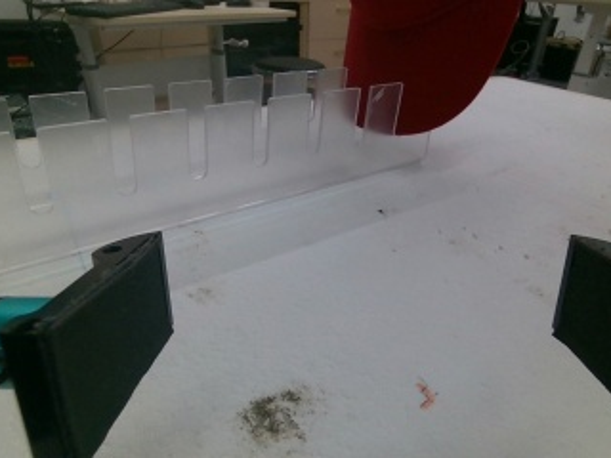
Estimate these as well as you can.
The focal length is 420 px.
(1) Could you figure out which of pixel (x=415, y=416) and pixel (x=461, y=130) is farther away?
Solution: That's pixel (x=461, y=130).
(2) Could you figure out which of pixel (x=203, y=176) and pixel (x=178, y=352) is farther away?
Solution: That's pixel (x=203, y=176).
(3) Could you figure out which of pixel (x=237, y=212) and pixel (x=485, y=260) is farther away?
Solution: That's pixel (x=237, y=212).
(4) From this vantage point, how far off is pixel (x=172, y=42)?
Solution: 2370 mm.
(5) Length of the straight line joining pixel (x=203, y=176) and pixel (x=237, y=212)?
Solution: Around 35 mm.
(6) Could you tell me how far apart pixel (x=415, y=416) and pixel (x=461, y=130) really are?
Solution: About 340 mm, straight-line.
